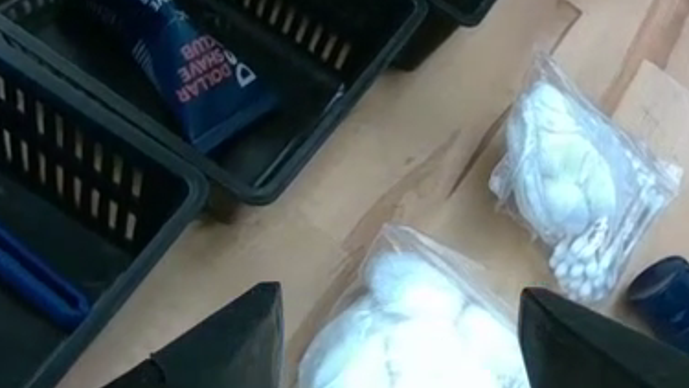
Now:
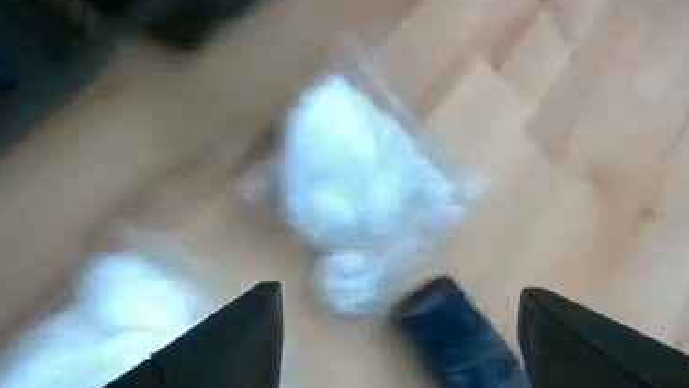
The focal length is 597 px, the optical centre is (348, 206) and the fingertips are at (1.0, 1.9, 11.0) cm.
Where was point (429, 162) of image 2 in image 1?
[632, 155]
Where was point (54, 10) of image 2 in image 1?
[305, 48]
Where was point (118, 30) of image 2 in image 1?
[384, 52]
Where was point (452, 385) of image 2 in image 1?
out of view
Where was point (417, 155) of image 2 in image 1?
[623, 148]
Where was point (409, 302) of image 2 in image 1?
[638, 285]
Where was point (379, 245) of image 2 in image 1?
[608, 230]
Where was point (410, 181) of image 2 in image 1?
[621, 172]
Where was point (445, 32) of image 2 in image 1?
[610, 39]
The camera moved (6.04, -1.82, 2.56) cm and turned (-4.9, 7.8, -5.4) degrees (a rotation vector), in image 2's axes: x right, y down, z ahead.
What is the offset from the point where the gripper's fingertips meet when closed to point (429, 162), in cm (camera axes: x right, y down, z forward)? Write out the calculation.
Same point in image 1: (632, 155)
Lens distortion: small
With the camera's turn undone = (632, 155) rotated by (4.9, -7.8, 5.4) degrees = (546, 129)
Parallax in x = 546 - 429 = 117 px
Pixels from centre = 546 - 348 = 198 px
Depth = (focal length * move right - pixels from centre * move ahead) / parallax = (597 * 6.04 - 198 * 2.56) / 117 = (3605.88 - 506.88) / 117 = 3099 / 117 = 26.5 cm
Right of the camera = (x - centre x) * depth / focal length = (429 - 348) * 26.5 / 597 = 3.6 cm
Down from the camera = (y - centre y) * depth / focal length = (162 - 206) * 26.5 / 597 = -2.0 cm
From the fingertips = (right, down, depth) - fingertips = (3.6, -2.0, 26.5) - (1.0, 1.9, 11.0) = (2.6, -3.9, 15.5) cm
If I closed now, would that point be between the fingertips? no
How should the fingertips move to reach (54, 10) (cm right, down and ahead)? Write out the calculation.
Same point in image 1: (305, 48)
Lens distortion: small
With the camera's turn undone = (305, 48) rotated by (4.9, -7.8, 5.4) degrees = (238, -19)
Parallax in x = 238 - 54 = 184 px
Pixels from centre = 238 - 348 = -110 px
Depth = (focal length * move right - pixels from centre * move ahead) / parallax = (597 * 6.04 - (-110) * 2.56) / 184 = (3605.88 - (-281.6)) / 184 = 3887.48 / 184 = 21.1 cm
Right of the camera = (x - centre x) * depth / focal length = (54 - 348) * 21.1 / 597 = -10.4 cm
Down from the camera = (y - centre y) * depth / focal length = (10 - 206) * 21.1 / 597 = -6.9 cm
From the fingertips = (right, down, depth) - fingertips = (-10.4, -6.9, 21.1) - (1.0, 1.9, 11.0) = (-11.4, -8.8, 10.1) cm
If I closed now, would that point be between the fingertips? no
